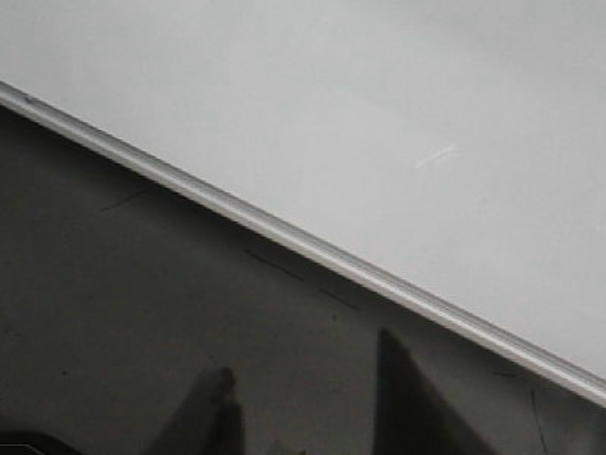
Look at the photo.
Question: Range to the spot at (310, 290)?
A: 1.184 metres B: 0.649 metres
Answer: A

Question: Distance between the spot at (310, 290) and the spot at (229, 74) please
A: 0.767 metres B: 0.209 metres C: 0.400 metres
Answer: A

Question: The spot at (19, 173) vs the spot at (502, 51): is the first one nearer the camera?
A: No B: Yes
Answer: A

Question: Is the spot at (154, 385) nearer to the camera than the spot at (229, 74), or the other way round?
A: the spot at (229, 74) B: the spot at (154, 385)
Answer: A

Question: Could you tell me how far apart the spot at (19, 173) and the spot at (509, 26) really are?
A: 2.093 metres B: 0.544 metres C: 0.277 metres D: 1.067 metres
Answer: D

Question: Distance of the spot at (502, 51) relative to the spot at (335, 77)?
A: 0.184 metres B: 0.092 metres C: 0.365 metres D: 0.725 metres
Answer: B

Question: What's the z-distance of the spot at (335, 77) from the camera?
A: 0.265 metres B: 0.416 metres C: 0.169 metres
Answer: B

